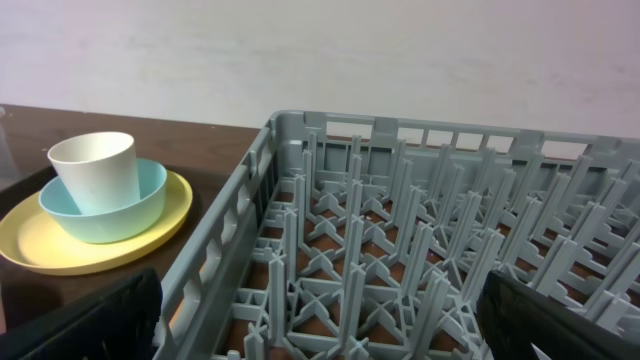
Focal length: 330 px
From the tips of the fingers, how far forward along the approach axis is the bowl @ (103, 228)? Answer: 191 millimeters
is the bowl left of the jaws Answer: yes
Lateral shift needed to align the end effector with the cup @ (92, 168)? Answer: left by 213 millimeters
What is the projected distance from the fingertips to the cup @ (92, 168) along the approach direction? Answer: 207 millimeters
